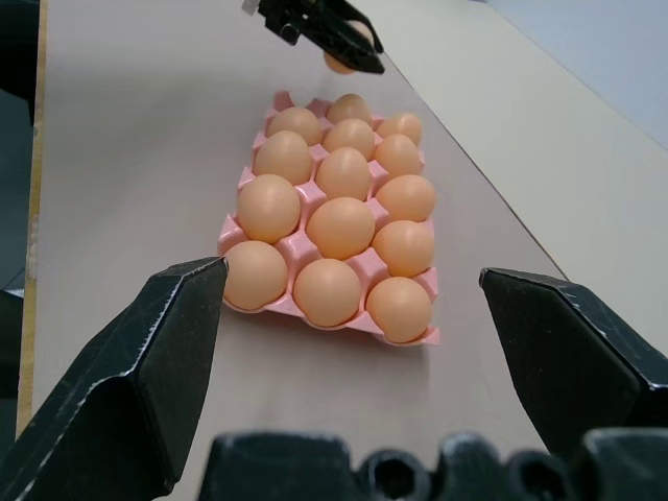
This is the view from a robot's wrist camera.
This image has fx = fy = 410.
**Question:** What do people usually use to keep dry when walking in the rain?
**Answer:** An umbrella or a raincoat

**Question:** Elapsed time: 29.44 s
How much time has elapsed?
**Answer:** 29.44 seconds

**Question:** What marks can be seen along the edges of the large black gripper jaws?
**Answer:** Pale scuffs and worn edges

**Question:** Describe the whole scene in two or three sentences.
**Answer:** A pink tray filled with rows of light brown eggs sits on a pale tabletop. The black jaws of a gripper frame the view from either side, and another black gripper at the top is holding an egg.

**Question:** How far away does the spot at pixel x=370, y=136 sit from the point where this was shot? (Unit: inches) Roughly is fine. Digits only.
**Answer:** 12

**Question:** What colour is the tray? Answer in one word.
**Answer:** Pink

